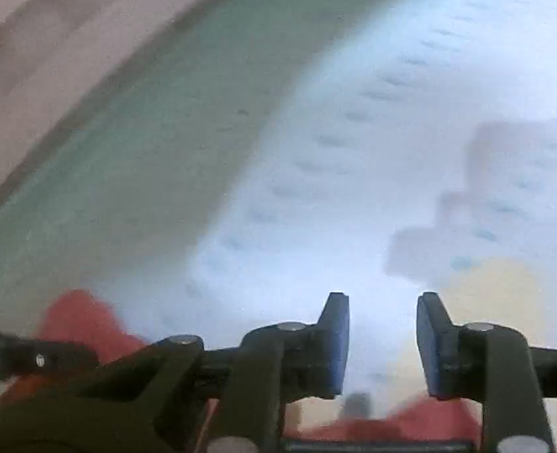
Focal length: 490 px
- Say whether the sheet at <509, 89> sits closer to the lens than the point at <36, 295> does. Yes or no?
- yes
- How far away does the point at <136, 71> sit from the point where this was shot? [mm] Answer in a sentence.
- The point at <136, 71> appears at a camera distance of 639 millimetres.
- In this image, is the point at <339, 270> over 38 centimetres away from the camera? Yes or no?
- no
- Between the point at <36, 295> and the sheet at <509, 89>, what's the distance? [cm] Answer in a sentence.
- The segment joining the point at <36, 295> and the sheet at <509, 89> has a length of 39.8 centimetres.
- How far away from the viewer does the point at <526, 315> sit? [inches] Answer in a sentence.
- The depth of the point at <526, 315> is 6.9 inches.
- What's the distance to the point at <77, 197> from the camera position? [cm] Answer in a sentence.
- The point at <77, 197> sits 48.6 centimetres from the camera.
